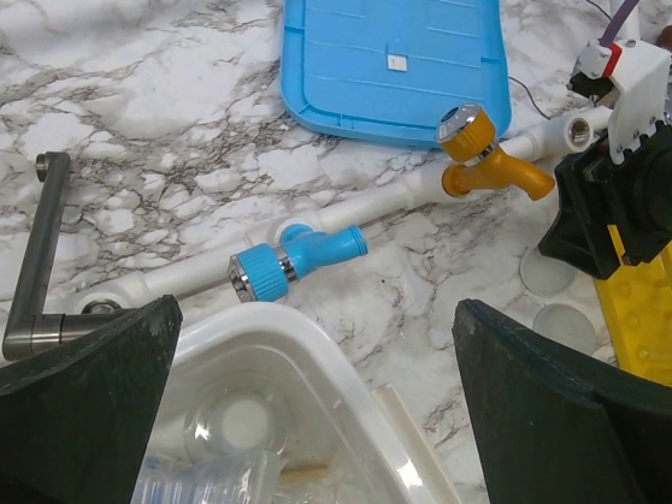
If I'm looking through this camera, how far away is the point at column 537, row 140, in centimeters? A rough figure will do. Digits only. 47
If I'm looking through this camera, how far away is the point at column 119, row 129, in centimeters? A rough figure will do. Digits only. 42
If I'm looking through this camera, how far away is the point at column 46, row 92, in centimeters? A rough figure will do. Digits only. 42
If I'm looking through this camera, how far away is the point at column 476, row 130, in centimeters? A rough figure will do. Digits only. 32
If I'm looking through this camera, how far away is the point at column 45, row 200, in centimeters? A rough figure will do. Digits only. 34
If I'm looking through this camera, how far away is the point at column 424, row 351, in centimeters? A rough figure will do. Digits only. 42
